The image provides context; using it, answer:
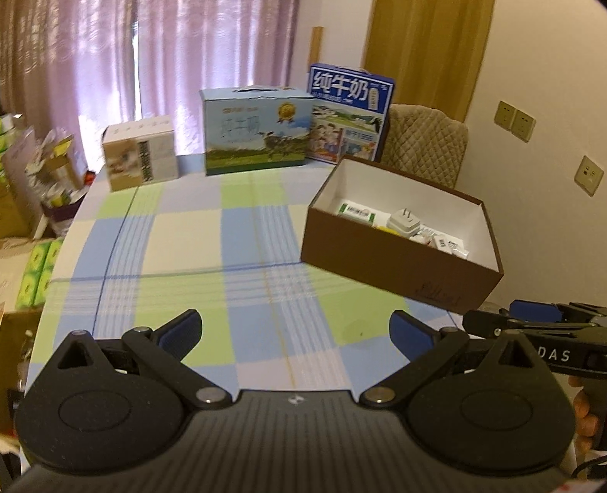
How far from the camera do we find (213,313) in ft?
1.35

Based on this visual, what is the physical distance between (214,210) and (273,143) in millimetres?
242

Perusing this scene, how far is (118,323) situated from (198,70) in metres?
1.43

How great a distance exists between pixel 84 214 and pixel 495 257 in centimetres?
85.1

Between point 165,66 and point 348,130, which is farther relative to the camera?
point 165,66

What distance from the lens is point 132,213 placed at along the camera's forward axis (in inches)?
21.49

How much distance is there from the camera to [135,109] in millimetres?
1238

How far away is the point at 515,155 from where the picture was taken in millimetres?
758

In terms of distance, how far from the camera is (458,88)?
32.86 inches

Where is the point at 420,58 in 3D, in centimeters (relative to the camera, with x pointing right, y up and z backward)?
(38.2, 60.4, -72.7)

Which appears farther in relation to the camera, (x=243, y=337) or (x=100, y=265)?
(x=100, y=265)

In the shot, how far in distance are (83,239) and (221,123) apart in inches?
15.92

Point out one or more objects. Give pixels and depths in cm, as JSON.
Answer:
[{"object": "small beige carton", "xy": [140, 155], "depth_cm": 57.0}, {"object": "handle", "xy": [257, 89], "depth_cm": 65.4}, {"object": "tall blue milk carton", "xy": [349, 113], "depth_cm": 70.6}]

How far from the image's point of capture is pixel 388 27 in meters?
0.64

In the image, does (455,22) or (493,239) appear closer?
(493,239)

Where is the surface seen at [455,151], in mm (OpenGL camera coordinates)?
(586, 361, -955)

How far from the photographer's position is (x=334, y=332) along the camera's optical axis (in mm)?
417

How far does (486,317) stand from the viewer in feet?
0.63
